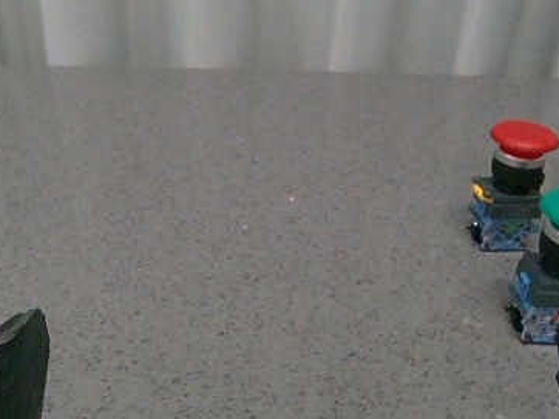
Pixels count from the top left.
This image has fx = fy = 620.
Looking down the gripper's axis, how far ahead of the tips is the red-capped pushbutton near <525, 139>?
Along where the gripper points, the separation between its tips and the red-capped pushbutton near <525, 139> is 24.3 cm.
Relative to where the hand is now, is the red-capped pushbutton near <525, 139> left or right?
With respect to the fingers, the red-capped pushbutton near <525, 139> is located on the right.
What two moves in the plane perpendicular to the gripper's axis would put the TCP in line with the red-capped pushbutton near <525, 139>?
To center the red-capped pushbutton near <525, 139> on the tool axis, the gripper moves 15.8 cm to the right and 8.0 cm down.
